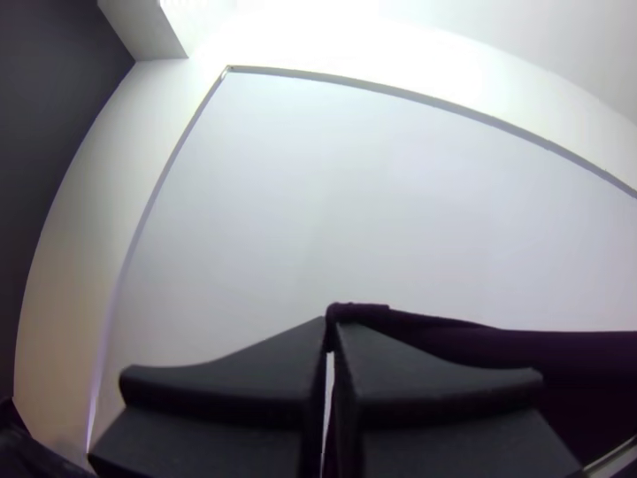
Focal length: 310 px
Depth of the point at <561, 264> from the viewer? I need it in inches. That's 23.9 inches.
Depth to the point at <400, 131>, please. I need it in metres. 0.770 metres.
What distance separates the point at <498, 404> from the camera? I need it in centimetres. Roughly 3.8 centimetres.
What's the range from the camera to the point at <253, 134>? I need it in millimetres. Approximately 819 millimetres.
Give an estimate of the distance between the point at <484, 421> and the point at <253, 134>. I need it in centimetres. Roughly 87.3 centimetres.
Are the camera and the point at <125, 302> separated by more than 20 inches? yep
